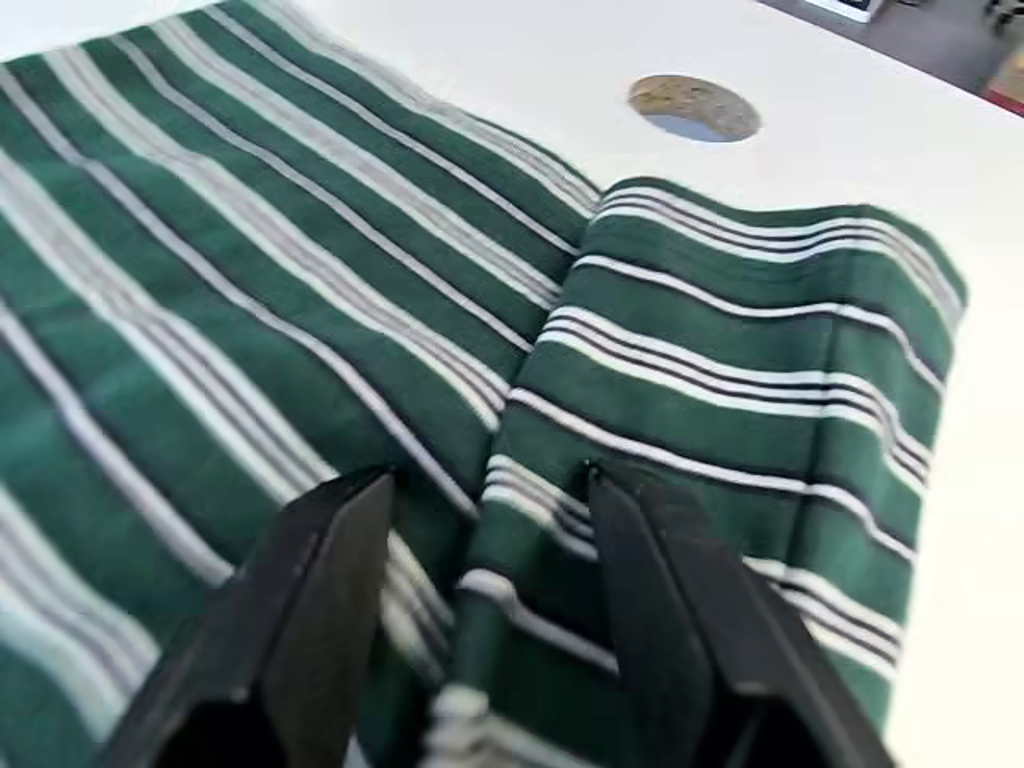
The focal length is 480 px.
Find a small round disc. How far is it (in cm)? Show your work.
Location: (692, 108)
Edges: (630, 87), (757, 130)
Size in the image = √((757 − 630)² + (130 − 87)²) = 134 px
True size ≈ 5.6 cm
Distance = focal length × true size / size in the image = 480 × 5.6 / 134 = 20.1 cm
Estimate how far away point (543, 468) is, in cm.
10.0
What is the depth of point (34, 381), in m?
0.102
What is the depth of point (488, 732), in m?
0.080
